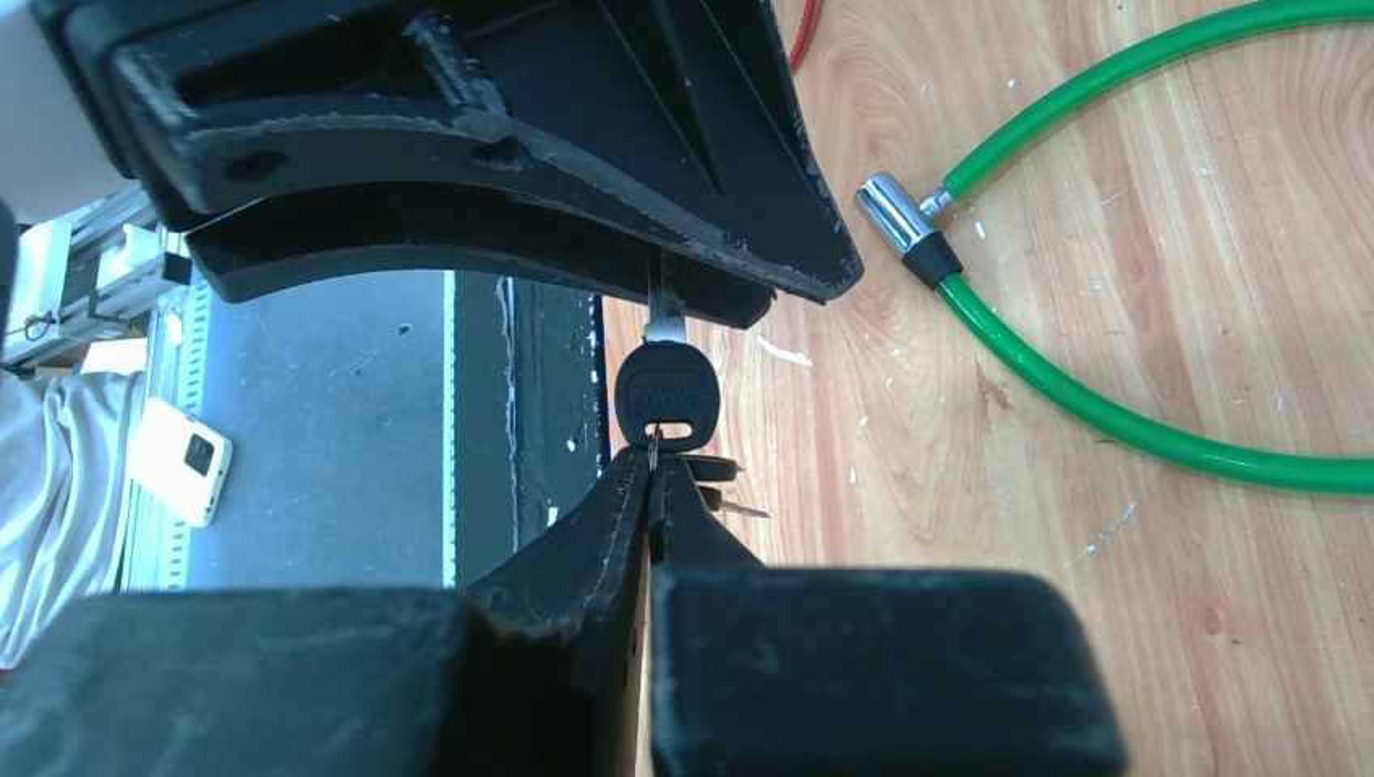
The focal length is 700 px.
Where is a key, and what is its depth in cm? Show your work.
Pixel: (665, 381)
Edge pixels: (614, 398), (720, 398)
Size in the image = 720 − 614 = 106 px
Real size ≈ 2.2 cm
Distance from the camera = focal length × real size ÷ size in the image = 700 × 2.2 ÷ 106 = 14.5 cm
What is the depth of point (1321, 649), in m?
0.232
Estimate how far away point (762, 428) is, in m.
0.352
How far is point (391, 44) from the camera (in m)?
0.097
